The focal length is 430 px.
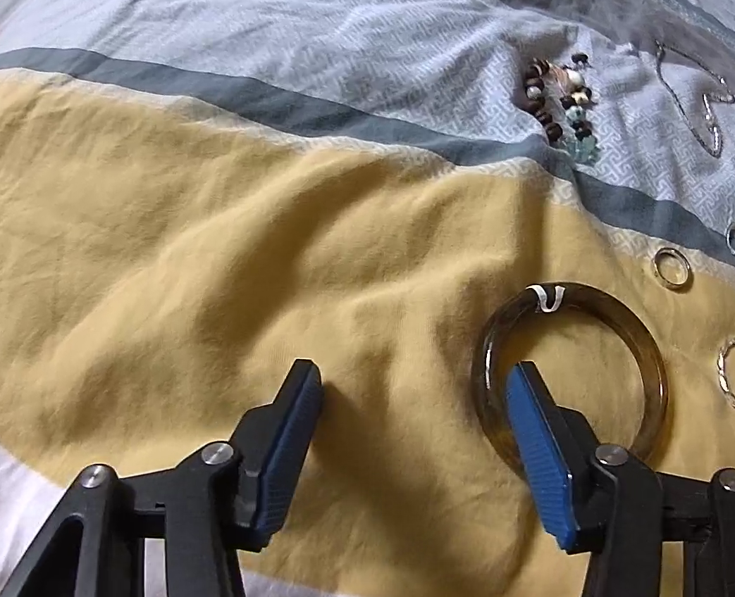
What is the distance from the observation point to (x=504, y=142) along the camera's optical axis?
0.180m

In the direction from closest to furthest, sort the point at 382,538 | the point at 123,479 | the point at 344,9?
the point at 123,479, the point at 382,538, the point at 344,9

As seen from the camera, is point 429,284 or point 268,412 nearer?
point 268,412

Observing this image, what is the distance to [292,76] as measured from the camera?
0.639 feet

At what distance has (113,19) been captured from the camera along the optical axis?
0.214 metres

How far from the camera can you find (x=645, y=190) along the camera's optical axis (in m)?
0.178

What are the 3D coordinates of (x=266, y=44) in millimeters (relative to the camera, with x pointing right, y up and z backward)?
(-59, 137, -204)

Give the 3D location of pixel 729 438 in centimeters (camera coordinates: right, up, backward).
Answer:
(14.1, -6.1, -12.2)

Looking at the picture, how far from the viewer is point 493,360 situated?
0.441ft

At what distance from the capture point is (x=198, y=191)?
16.6 centimetres

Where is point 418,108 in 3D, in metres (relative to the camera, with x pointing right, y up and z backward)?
(0.023, 0.090, -0.191)

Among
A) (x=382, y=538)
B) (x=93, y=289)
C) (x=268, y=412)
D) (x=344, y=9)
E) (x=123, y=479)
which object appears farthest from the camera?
(x=344, y=9)

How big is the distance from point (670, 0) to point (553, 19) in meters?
0.274

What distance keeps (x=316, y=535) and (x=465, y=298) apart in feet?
0.298

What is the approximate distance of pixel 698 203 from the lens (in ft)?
0.585

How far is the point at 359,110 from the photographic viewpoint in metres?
0.189

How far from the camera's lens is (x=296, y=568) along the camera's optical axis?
0.368 ft

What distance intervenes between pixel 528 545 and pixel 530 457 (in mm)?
51

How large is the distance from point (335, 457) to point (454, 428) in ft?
0.124

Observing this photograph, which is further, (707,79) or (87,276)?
(707,79)

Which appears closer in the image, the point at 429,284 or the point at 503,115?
the point at 429,284

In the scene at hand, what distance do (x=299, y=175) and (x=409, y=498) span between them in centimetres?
12.5

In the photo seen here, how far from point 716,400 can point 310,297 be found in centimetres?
16.6
